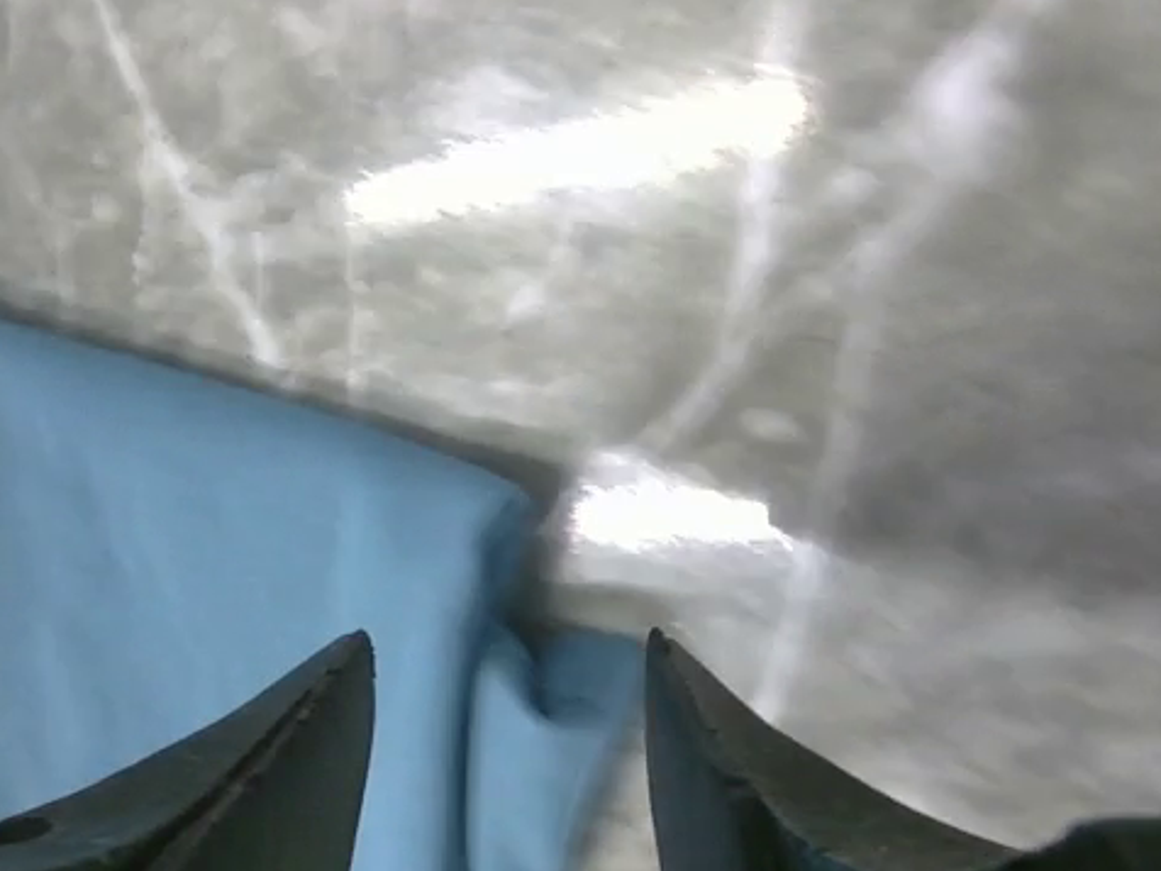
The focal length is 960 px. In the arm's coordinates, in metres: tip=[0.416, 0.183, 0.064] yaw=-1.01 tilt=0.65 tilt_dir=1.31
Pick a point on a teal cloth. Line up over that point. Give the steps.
Teal cloth: at (125, 537)
Going straight down, the gripper lands at: (624, 550)
Gap right in the image: about -0.116 m
Gap up in the image: about -0.012 m
Image right, in the arm's axes = (cos(yaw), sin(yaw)) = (cos(-1.01), sin(-1.01)) = (0.532, -0.847)
Image up, in the arm's axes = (-sin(yaw), cos(yaw)) = (0.847, 0.532)
Move = gap right * image right + gap up * image up = -0.116 * (0.532, -0.847) + (-0.012) * (0.847, 0.532) = (-0.072, 0.092) m
Target = tip + move = (0.416, 0.183) + (-0.072, 0.092) = (0.344, 0.275) m
Length of the move = sqrt((-0.072)^2 + 0.092^2) = 0.117 m
Lined up already (within 0.02 m)? 0.117 >= 0.02, so no
